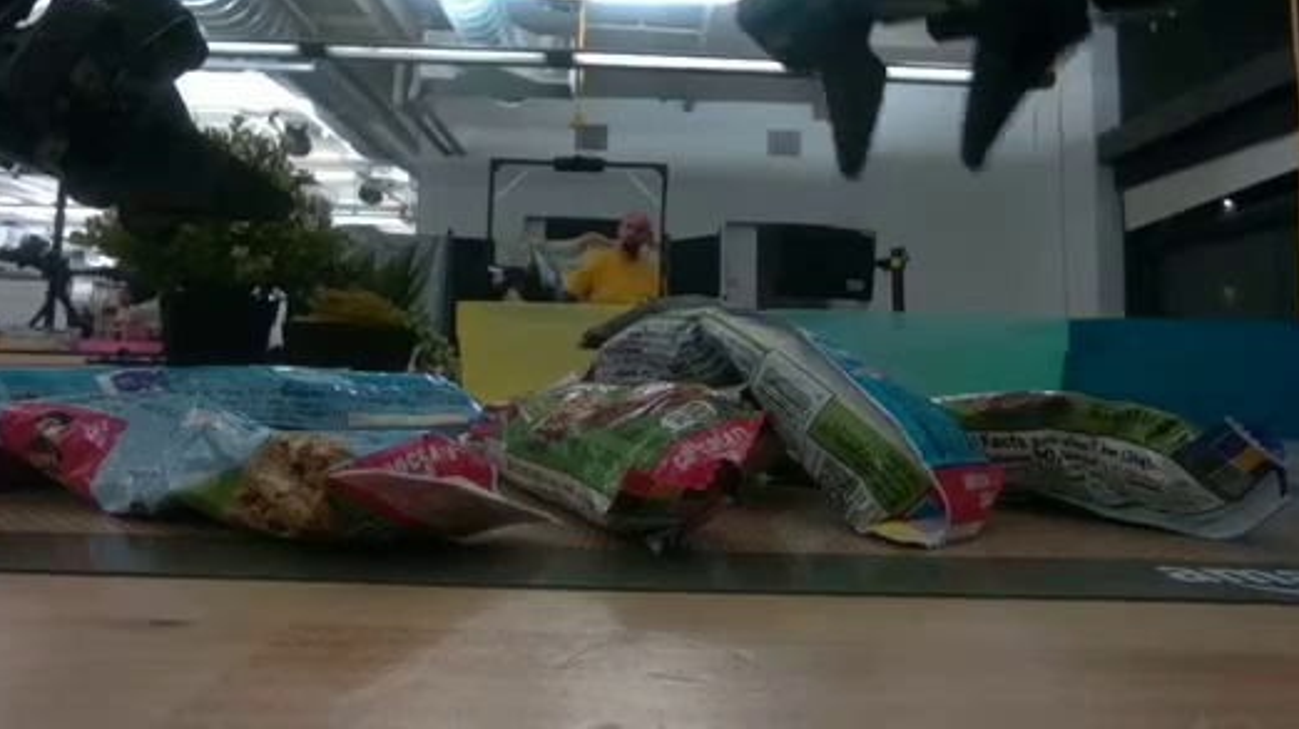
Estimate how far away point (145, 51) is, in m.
0.415
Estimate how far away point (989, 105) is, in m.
0.314
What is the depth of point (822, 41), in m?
0.362
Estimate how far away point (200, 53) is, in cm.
45.4
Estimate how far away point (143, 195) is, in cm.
38.9
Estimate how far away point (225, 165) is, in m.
0.408
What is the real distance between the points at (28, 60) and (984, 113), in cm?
37.6
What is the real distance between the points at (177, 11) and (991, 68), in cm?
38.9
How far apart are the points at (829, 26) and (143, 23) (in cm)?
33.6
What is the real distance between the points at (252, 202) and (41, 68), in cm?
10.8
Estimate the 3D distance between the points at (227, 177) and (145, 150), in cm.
3.7
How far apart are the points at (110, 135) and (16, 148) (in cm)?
5.2
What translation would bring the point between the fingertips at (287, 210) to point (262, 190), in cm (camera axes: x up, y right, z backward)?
0.9, -0.8, 1.0
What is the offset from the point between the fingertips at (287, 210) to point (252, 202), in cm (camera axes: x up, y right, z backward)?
0.3, -1.2, 1.3
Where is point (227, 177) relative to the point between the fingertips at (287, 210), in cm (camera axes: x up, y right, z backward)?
1.5, -2.2, 1.7
